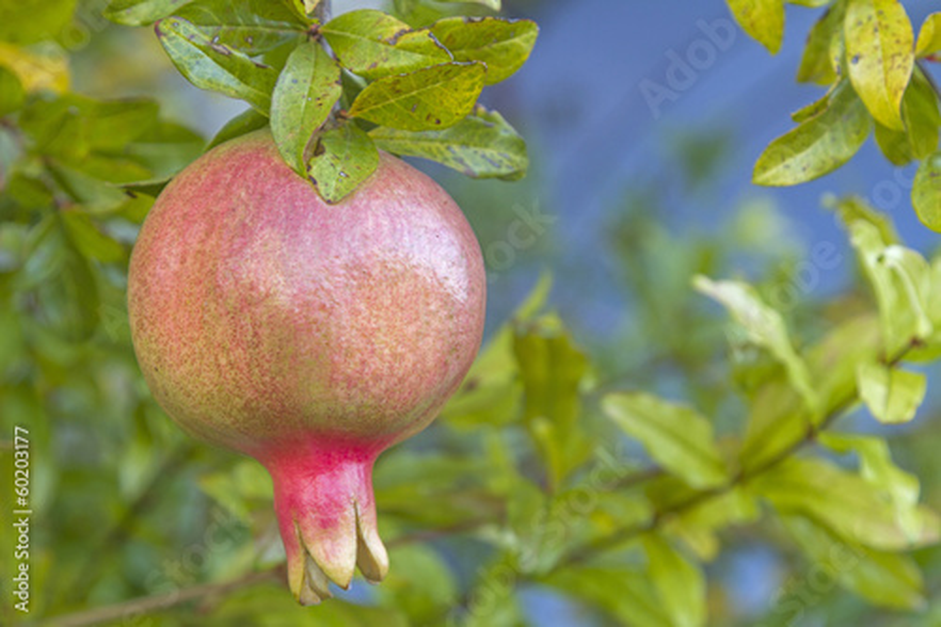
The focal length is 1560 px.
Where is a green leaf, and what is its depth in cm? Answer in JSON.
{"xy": [552, 394], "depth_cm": 51.3}
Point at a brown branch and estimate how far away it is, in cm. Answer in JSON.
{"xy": [721, 490], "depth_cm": 50.2}
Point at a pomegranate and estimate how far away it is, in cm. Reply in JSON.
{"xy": [305, 334], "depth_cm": 34.2}
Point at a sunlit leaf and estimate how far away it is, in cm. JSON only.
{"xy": [463, 145], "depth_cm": 38.3}
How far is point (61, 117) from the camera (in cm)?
45.8
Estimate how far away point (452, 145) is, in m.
0.38
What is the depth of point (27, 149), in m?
0.47
